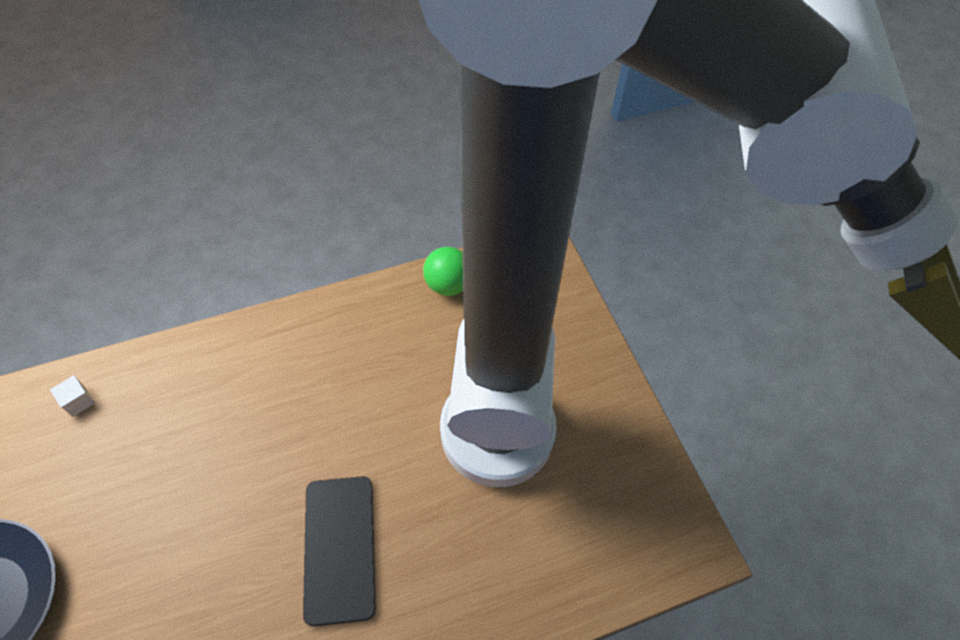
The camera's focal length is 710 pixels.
Does the ball at [444, 271] lie farther from the camera than the phone at [339, 552]?
[1] No
[2] Yes
2
From this vantage point, how far off is point [357, 524]?
[1] 0.812 meters
[2] 1.753 meters
1
I'm wondering how far the phone at [339, 552] is from the ball at [444, 271].
[1] 0.763 meters
[2] 0.180 meters
[3] 0.371 meters
3
What distance is the cube at [72, 396] from the camera at?
[1] 0.864 meters
[2] 0.521 meters
1
How far would I have to move to get from point [767, 612] to the cube at [72, 396] in a straight line?
[1] 6.620 meters
[2] 3.063 meters
[3] 14.305 meters
[4] 1.418 meters
4
Which object lies further away from the lens, point [4, 185] or point [808, 83]?
[1] point [808, 83]
[2] point [4, 185]
2
How far is point [572, 137] from me, looking through this camera?
[1] 0.419 meters
[2] 0.768 meters
1
how far away is point [364, 175] from the camera in this shot
[1] 9.126 meters
[2] 18.668 meters
[3] 4.461 meters
[4] 2.181 meters
4
